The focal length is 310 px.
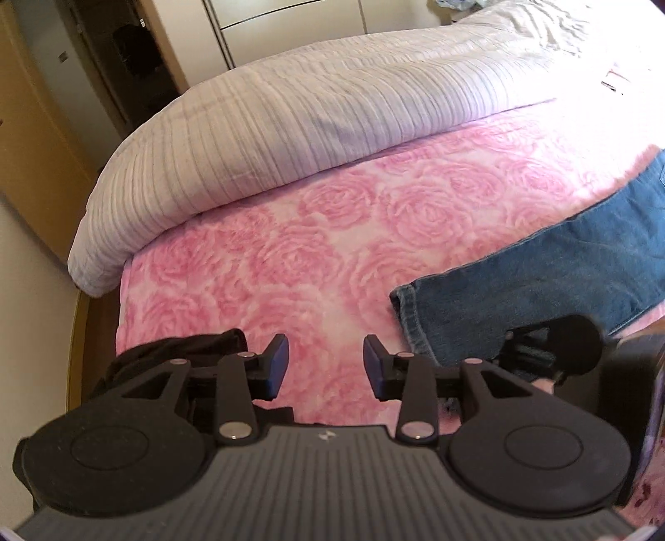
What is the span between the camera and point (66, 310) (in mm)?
1032

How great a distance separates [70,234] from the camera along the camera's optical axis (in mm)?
1120

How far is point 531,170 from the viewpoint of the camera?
0.417 m

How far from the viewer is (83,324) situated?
1.126m

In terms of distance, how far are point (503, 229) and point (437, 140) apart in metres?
0.217

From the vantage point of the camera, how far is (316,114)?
0.442 meters

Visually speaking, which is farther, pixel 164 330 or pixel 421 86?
pixel 421 86

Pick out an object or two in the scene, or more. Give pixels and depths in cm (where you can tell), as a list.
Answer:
- pink rose blanket (291, 258): 36.8 cm
- striped duvet (271, 124)

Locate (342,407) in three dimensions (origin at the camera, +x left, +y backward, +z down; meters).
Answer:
(-0.009, -0.252, 0.119)

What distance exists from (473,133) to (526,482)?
1.898 feet

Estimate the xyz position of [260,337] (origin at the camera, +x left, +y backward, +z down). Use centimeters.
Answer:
(7.2, -30.0, 6.7)

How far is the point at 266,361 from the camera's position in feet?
0.336

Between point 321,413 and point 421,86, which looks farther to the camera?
point 421,86

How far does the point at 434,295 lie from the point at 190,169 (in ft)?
1.242

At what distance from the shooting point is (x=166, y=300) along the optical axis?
0.357 m

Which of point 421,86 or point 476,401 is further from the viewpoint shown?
point 421,86

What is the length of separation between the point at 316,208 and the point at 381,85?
250 mm

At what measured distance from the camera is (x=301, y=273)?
0.349m
